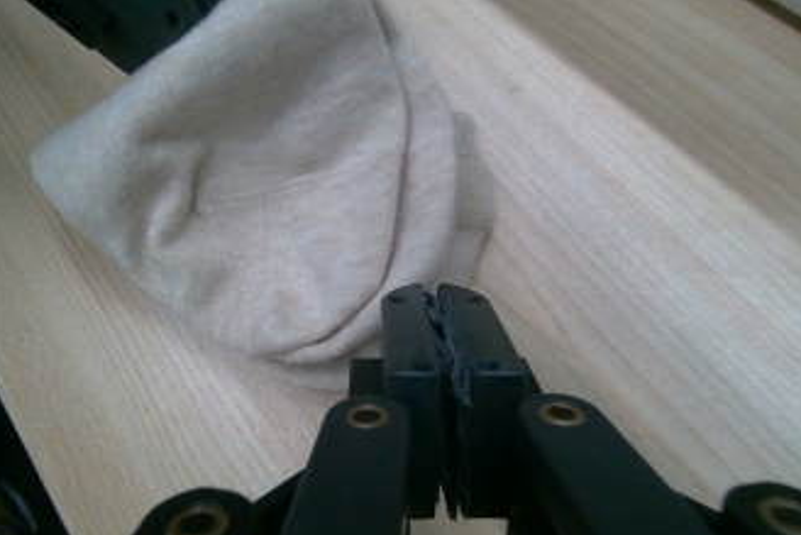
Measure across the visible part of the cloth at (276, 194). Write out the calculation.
True size ≈ 8.7 cm
Opposite edges: (150, 294), (428, 74)
Size in the image = √((428 − 150)² + (294 − 74)²) = 355 px
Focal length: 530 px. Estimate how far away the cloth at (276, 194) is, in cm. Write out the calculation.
Depth = focal length × true size ÷ size in the image = 530 × 8.7 ÷ 355 = 13.0 cm
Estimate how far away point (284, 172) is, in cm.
12.1
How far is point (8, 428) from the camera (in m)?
0.233
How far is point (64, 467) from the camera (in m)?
0.133
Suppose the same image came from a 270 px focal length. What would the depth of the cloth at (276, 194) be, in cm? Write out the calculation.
Depth = focal length × true size ÷ size in the image = 270 × 8.7 ÷ 355 = 6.6 cm
